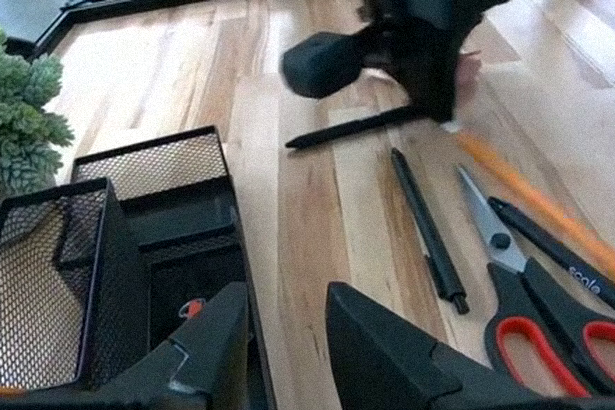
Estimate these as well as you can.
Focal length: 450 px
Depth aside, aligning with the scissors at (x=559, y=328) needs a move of 13.7cm to the right and 6.4cm down.
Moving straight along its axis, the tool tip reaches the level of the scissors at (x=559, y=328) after 9.0cm.
